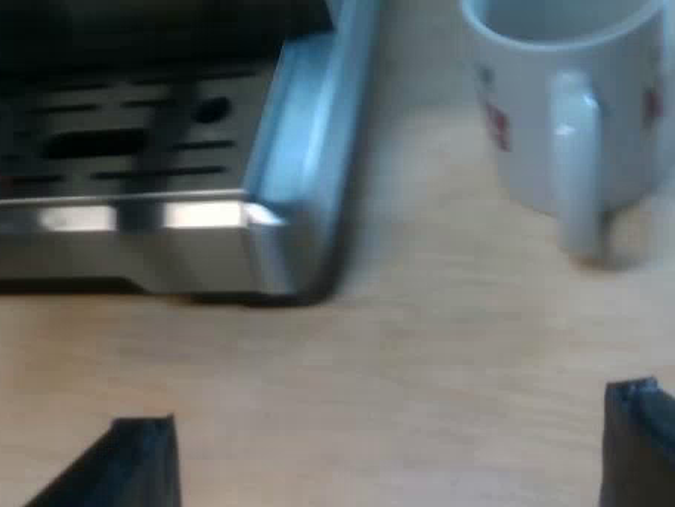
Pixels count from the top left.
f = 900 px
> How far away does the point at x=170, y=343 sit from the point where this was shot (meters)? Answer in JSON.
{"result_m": 0.416}
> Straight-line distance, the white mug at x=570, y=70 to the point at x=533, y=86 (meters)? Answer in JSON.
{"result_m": 0.017}
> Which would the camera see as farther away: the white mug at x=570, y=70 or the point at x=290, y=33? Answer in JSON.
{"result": "point at x=290, y=33"}
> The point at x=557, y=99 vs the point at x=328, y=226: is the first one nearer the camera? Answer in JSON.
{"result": true}
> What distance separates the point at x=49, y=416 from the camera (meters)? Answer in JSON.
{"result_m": 0.408}
